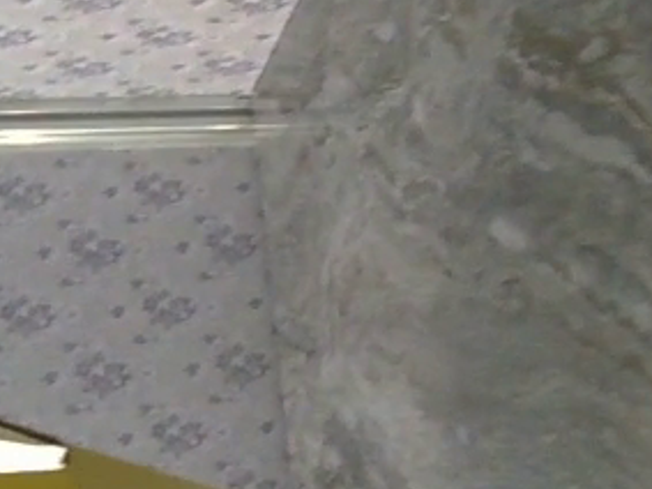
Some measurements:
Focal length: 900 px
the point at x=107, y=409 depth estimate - 79.5 centimeters
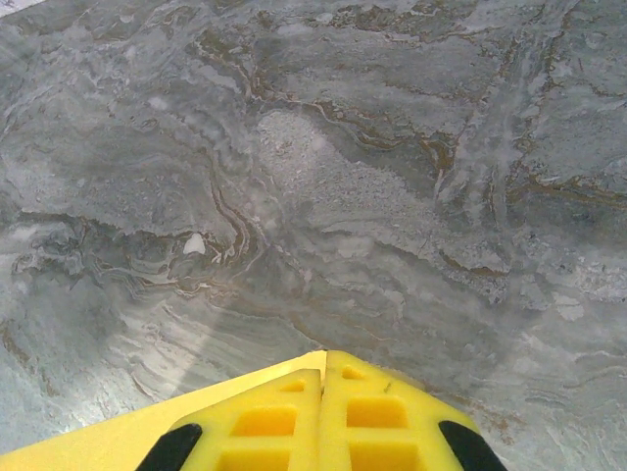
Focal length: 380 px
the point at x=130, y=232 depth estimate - 34.1 centimeters
